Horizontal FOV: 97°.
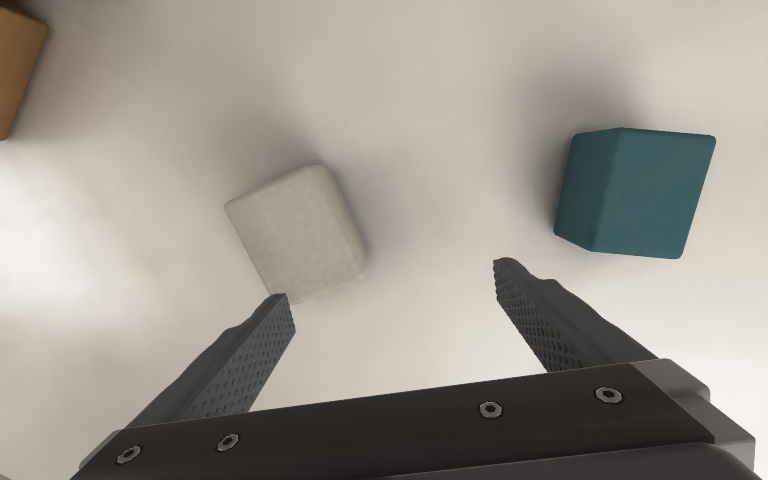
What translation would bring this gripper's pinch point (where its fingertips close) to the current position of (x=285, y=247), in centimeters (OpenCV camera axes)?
(-6.3, -2.6, 2.0)

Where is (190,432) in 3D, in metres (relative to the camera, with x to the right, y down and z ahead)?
(-0.040, 0.040, 0.071)

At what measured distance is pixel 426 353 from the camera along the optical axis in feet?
0.889

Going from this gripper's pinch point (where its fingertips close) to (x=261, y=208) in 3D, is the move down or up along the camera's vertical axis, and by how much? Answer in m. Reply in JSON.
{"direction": "up", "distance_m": 0.049}

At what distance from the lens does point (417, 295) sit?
0.260 meters

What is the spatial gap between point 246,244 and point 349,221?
0.220ft

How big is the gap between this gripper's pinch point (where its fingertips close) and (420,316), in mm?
89

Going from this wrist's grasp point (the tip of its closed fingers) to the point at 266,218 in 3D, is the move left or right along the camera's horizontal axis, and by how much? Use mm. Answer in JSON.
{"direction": "left", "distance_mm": 73}

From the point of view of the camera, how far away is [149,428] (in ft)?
0.244

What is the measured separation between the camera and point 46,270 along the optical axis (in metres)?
0.268

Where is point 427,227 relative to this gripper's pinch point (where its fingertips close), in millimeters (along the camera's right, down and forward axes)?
(28, -40, 64)

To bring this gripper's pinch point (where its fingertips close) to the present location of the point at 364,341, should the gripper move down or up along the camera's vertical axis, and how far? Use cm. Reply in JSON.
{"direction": "down", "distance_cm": 5.0}

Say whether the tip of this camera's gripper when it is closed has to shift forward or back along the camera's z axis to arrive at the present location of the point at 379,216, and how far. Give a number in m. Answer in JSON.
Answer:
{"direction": "forward", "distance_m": 0.064}

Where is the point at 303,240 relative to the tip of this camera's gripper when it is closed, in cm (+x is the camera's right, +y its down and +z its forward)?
(-5.1, -3.0, 1.9)

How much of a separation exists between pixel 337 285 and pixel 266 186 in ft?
0.235

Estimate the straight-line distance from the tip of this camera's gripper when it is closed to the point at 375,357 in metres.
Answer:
0.111

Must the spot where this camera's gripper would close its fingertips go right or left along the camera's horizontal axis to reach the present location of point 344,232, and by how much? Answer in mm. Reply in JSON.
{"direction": "left", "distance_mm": 28}

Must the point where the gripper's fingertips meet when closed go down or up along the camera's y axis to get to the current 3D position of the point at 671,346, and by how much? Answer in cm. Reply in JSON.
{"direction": "down", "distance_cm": 5.1}

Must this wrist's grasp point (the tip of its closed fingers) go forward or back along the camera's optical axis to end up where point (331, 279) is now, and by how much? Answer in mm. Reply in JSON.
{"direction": "forward", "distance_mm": 23}

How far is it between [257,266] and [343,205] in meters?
0.069
